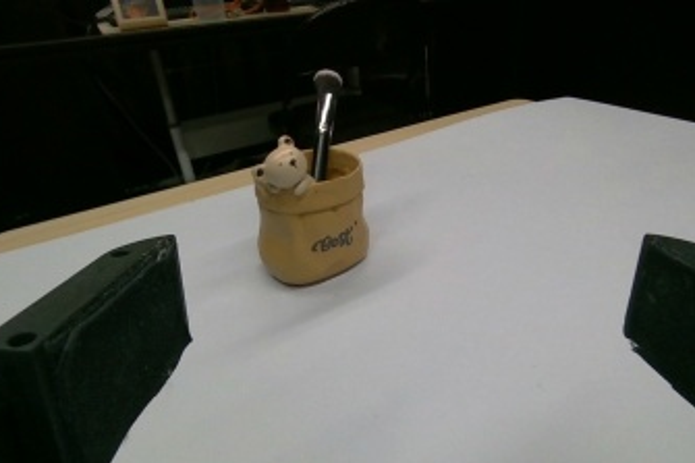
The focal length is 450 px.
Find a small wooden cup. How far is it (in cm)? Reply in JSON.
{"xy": [312, 223], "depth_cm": 30.1}
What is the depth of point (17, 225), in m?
1.581
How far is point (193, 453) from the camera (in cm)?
21.2
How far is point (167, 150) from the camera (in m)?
1.715
